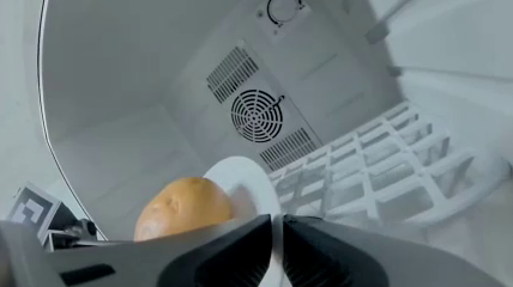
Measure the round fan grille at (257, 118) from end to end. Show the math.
Actual span ~ 7.6 cm
Opposite edges: (257, 90), (257, 141)
Span in pixels = 141 - 90 = 51 px
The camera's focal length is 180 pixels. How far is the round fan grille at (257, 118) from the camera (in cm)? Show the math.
Distance from the camera = focal length * actual span / span in pixels = 180 * 7.6 / 51 = 26.8 cm
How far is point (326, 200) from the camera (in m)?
0.131
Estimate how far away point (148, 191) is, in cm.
23.8
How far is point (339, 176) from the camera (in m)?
0.148
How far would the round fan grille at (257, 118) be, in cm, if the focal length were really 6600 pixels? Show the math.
Distance from the camera = focal length * actual span / span in pixels = 6600 * 7.6 / 51 = 983.5 cm
